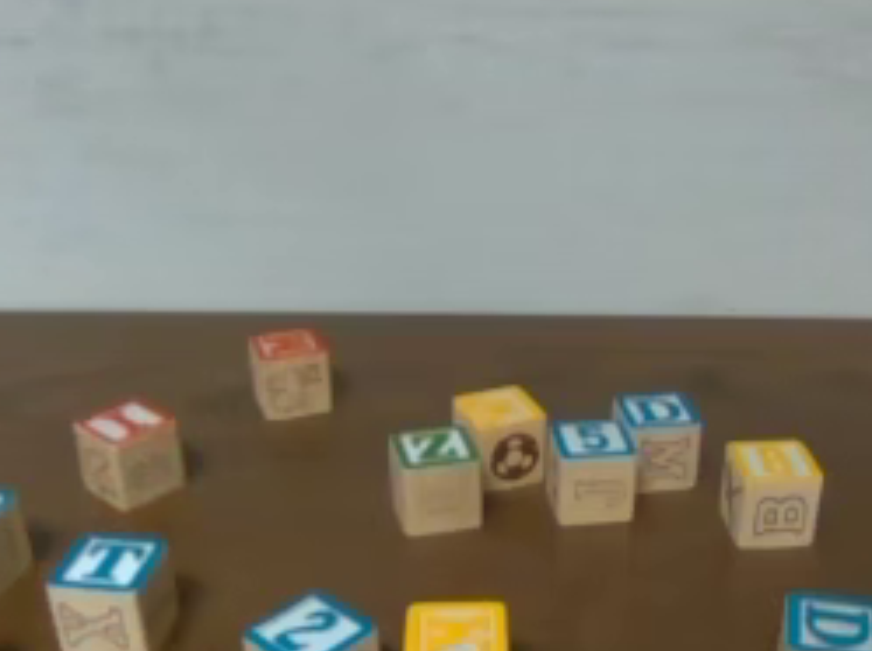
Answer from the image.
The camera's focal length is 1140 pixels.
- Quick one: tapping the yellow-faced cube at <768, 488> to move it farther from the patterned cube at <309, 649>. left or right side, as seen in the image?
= left
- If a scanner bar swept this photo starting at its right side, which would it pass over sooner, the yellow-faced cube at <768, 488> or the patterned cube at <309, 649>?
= the yellow-faced cube
